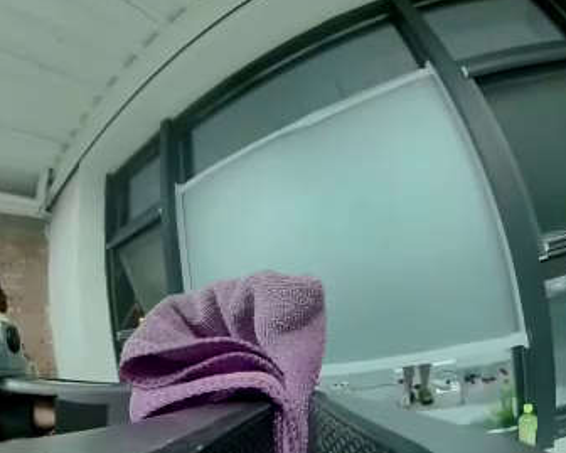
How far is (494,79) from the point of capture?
821 millimetres

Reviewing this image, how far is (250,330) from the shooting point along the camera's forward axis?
0.097m

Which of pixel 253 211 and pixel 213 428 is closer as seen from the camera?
pixel 213 428

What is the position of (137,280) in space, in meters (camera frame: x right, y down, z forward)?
(-1.171, 0.397, 1.857)

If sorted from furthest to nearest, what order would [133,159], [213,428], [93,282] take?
[133,159]
[93,282]
[213,428]

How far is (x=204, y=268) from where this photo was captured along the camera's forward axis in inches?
56.83

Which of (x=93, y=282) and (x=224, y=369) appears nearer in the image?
(x=224, y=369)

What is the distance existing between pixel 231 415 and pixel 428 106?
127.6 cm

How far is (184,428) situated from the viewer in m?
0.059

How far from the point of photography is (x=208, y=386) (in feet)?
0.257

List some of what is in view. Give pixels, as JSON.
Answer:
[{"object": "purple cloth", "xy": [238, 342]}]

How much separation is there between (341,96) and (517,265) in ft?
3.660

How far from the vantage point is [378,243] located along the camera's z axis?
99.6 centimetres

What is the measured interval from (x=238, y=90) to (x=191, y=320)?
179.1 centimetres

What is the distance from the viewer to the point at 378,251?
98.9 centimetres

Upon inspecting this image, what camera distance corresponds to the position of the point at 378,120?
1.098 m

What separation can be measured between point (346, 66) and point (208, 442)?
161.2 centimetres

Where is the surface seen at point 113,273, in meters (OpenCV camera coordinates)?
(-1.405, 0.344, 1.875)
